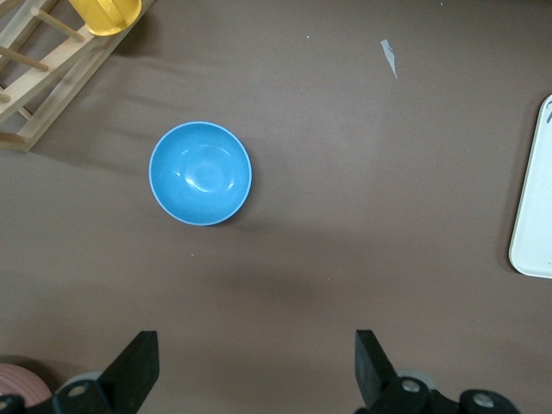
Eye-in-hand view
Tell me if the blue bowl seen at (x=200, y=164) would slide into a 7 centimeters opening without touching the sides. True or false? False
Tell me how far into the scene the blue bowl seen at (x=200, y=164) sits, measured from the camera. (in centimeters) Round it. The depth is 47 centimeters.
